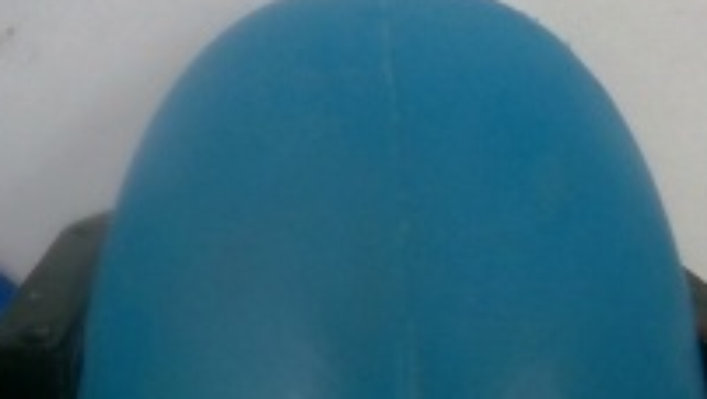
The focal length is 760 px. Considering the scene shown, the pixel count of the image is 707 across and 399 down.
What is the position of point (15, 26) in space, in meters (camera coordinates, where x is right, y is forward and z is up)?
(-0.089, 0.192, 0.046)

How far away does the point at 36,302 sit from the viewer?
0.08m

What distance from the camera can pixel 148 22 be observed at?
194 mm

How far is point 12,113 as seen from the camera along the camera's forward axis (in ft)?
0.65

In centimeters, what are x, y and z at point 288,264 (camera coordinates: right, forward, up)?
(-0.6, 7.0, -0.6)

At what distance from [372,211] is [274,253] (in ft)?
0.03

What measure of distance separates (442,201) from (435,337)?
0.55 inches

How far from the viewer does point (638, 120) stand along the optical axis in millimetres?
209

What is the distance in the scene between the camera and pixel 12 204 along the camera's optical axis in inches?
8.01

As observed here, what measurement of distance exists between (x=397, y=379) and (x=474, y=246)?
0.01 m

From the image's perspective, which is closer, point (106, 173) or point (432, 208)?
point (432, 208)

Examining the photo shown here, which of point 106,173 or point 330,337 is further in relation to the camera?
point 106,173

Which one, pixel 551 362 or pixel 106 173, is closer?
pixel 551 362

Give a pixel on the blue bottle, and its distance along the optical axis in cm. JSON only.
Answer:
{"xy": [393, 320], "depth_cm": 6.8}

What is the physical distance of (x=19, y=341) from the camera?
71 mm

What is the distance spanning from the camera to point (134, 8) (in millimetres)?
193

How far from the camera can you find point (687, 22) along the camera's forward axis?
0.666ft

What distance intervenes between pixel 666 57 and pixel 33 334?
7.09 inches
